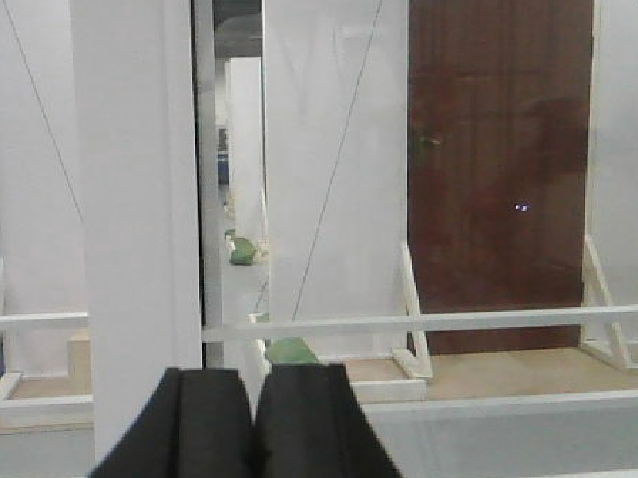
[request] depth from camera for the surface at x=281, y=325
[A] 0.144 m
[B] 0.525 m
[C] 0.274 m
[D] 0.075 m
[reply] [B]
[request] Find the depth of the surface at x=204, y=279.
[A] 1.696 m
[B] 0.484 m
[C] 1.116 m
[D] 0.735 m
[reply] [B]
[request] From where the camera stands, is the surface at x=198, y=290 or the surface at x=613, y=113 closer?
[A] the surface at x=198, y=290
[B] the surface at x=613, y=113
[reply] [A]
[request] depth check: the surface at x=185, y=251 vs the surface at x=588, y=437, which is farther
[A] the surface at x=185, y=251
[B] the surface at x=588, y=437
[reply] [B]
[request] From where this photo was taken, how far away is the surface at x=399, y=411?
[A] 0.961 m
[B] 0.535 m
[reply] [B]
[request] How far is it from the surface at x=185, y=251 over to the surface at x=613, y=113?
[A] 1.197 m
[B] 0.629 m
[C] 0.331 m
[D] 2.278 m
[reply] [C]
